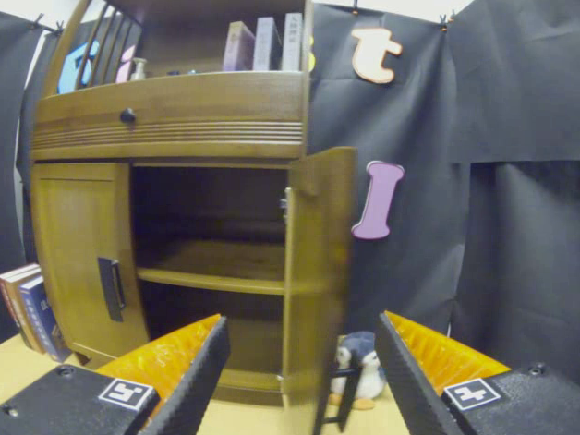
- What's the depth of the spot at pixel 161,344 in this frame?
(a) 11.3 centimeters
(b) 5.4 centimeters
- (a)
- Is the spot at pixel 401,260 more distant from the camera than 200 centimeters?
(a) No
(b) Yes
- (a)
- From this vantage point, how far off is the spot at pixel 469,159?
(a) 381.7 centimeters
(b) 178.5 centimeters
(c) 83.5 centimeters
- (c)
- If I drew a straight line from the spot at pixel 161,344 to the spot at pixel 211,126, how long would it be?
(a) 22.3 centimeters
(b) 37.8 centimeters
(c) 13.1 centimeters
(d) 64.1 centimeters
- (b)
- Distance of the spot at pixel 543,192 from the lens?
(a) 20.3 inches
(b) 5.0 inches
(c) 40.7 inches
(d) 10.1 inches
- (a)
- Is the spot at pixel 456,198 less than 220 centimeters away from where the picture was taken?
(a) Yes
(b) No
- (a)
